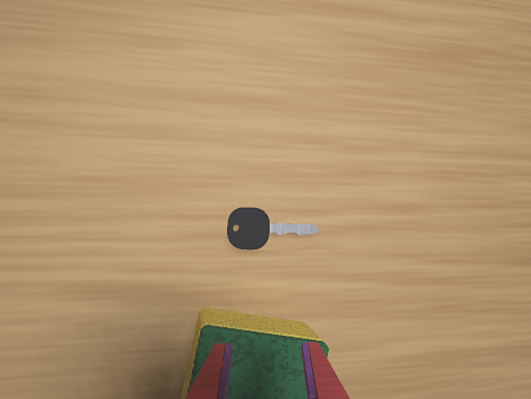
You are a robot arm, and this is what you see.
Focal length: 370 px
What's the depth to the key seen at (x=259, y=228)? About 22.7 centimetres.
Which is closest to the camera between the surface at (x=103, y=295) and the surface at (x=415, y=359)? The surface at (x=103, y=295).
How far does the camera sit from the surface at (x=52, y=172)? About 20.7 centimetres.
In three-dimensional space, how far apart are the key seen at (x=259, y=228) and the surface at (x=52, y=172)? About 12.0 centimetres.
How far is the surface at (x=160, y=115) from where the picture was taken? About 21.8 centimetres.
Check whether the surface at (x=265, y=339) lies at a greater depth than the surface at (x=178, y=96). No.
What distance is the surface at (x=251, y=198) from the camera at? About 22.9 centimetres.
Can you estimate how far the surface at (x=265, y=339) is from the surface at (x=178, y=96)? About 14.4 centimetres.
